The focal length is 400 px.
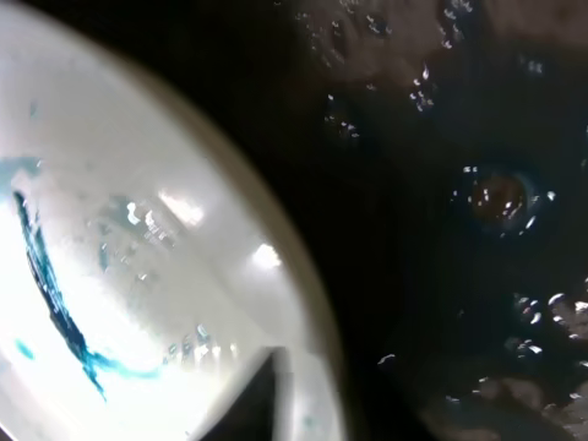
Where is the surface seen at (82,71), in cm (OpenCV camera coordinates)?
(-4.8, -3.4, 9.4)

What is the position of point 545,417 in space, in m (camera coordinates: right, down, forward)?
(0.055, 0.043, 0.083)

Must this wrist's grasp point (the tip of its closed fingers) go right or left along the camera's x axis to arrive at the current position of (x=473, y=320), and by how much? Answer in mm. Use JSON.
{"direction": "right", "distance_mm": 32}

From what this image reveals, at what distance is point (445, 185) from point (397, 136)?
13mm

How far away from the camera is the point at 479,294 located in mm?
79

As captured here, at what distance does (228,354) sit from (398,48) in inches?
3.39

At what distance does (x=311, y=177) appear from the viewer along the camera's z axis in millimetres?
87

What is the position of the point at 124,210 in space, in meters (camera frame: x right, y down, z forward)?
(-0.043, -0.003, 0.105)

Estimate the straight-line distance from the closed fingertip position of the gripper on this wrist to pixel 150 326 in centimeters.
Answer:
5.3

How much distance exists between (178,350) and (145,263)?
0.03m

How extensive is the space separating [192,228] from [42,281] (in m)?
0.07

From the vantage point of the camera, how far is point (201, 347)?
0.367 feet

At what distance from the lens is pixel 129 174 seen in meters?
0.10

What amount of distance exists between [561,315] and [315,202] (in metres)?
0.05

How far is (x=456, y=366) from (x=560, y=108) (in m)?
0.06

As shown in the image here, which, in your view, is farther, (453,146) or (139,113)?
(139,113)

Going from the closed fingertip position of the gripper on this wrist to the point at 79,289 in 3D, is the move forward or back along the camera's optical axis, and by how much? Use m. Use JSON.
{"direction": "forward", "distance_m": 0.033}

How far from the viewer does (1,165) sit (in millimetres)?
124

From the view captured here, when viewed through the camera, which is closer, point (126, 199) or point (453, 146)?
point (453, 146)

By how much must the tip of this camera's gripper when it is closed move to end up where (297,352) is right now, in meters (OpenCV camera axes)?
(-0.005, -0.002, 0.003)

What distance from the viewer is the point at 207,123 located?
91mm

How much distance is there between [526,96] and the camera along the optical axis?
6.3cm

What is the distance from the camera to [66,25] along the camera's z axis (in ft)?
0.32

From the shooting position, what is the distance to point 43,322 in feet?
0.48

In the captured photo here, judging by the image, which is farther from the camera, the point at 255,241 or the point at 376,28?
the point at 255,241
